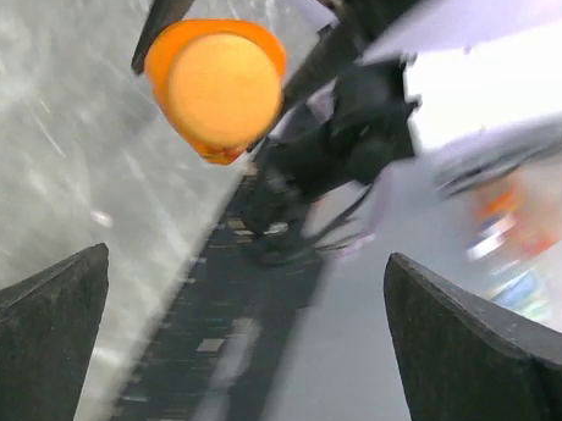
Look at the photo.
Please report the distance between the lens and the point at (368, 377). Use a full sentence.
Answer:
The point at (368, 377) lies at roughly 462mm from the camera.
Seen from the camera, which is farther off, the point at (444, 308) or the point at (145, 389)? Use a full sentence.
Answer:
Between the point at (444, 308) and the point at (145, 389), the object deeper in the scene is the point at (145, 389).
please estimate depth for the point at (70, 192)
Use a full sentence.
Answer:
The depth at the point at (70, 192) is 319mm.
